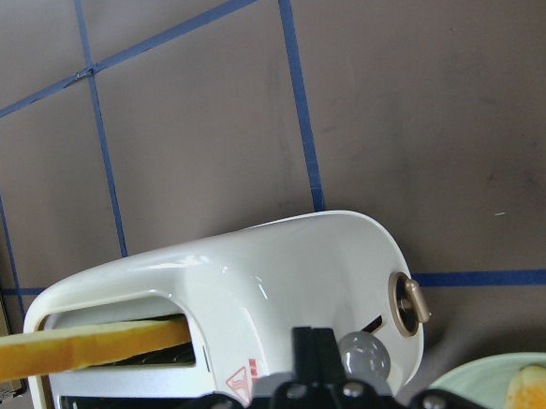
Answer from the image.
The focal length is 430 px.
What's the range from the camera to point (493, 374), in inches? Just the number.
10.8
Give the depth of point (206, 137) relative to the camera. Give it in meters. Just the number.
0.390
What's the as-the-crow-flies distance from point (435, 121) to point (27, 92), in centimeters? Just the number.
48.0
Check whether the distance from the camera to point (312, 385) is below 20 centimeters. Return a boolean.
true
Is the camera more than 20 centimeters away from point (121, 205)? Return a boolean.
true
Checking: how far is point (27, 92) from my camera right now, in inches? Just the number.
20.8
